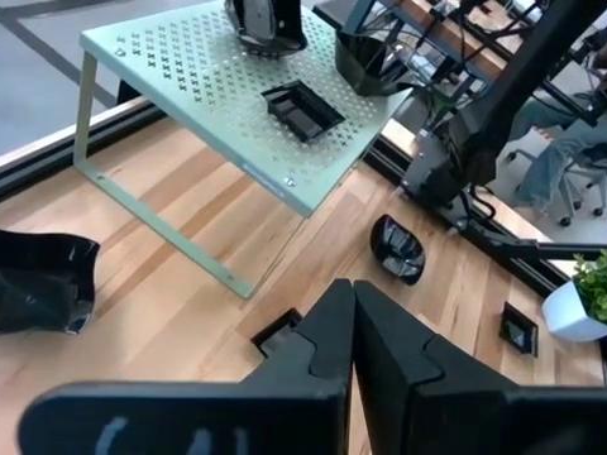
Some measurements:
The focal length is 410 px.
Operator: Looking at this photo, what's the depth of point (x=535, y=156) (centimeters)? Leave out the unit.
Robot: 294.6
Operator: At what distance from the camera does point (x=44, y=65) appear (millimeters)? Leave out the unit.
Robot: 1691
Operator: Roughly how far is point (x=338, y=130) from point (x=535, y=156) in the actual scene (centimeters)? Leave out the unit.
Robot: 307.9
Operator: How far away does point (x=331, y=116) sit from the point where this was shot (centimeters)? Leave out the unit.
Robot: 38.1
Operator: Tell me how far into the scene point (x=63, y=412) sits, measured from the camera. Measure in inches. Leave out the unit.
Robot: 1.4
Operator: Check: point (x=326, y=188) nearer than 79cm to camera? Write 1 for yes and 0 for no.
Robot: 1
